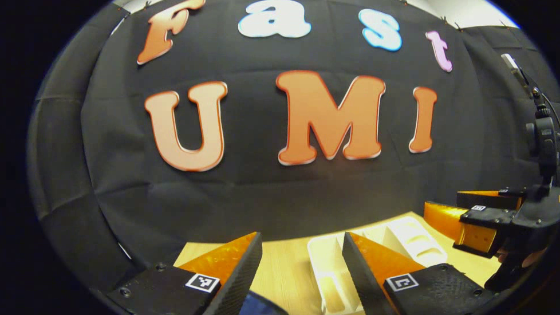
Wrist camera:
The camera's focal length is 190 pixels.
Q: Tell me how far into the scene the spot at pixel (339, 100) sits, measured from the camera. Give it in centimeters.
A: About 51.0 cm.
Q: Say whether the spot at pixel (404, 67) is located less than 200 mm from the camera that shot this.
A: No.
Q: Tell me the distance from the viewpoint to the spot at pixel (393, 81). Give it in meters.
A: Approximately 0.502 m.
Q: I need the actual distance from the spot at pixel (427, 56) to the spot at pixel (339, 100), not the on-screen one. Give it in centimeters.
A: My estimate is 51.8 cm.
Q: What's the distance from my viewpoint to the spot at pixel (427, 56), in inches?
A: About 18.3 in.
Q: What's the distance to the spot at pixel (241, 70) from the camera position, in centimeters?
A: It's about 47.7 cm away.
